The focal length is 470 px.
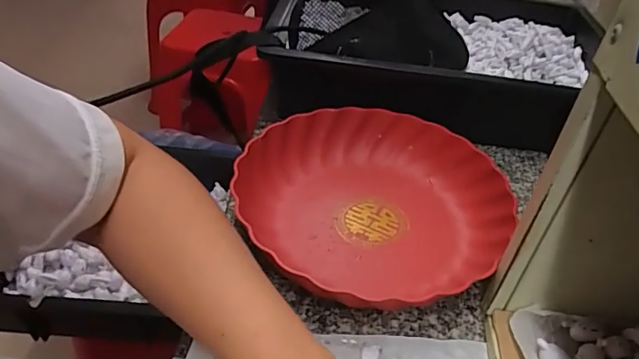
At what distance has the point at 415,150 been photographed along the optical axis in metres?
0.505

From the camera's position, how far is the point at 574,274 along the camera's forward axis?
300 millimetres

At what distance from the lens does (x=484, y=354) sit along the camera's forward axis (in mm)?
338

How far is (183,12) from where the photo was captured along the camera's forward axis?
5.657 ft

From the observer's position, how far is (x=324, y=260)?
1.327 feet

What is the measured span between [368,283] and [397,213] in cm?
8.4

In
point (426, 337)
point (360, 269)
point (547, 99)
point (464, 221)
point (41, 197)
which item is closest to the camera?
point (41, 197)

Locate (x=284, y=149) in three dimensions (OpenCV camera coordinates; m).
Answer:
(-0.033, -0.029, 0.477)

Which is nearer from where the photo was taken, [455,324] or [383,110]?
[455,324]

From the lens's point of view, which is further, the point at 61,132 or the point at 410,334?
the point at 410,334

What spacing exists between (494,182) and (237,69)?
39.47 inches

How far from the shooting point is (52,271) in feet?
2.157

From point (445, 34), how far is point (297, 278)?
469 millimetres

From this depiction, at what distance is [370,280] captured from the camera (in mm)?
396

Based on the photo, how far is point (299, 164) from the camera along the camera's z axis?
1.594ft

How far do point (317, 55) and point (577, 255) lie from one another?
32.3cm

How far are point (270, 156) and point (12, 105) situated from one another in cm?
24.6

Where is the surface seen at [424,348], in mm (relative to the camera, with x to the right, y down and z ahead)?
(79, 127, 339)

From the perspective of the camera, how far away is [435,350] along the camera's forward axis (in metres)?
0.338

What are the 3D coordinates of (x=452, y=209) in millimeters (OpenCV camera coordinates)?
(134, 30, 461)

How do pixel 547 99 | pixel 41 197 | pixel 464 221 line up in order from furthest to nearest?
pixel 547 99
pixel 464 221
pixel 41 197

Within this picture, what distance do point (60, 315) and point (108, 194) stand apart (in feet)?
1.178

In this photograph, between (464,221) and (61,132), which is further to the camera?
(464,221)
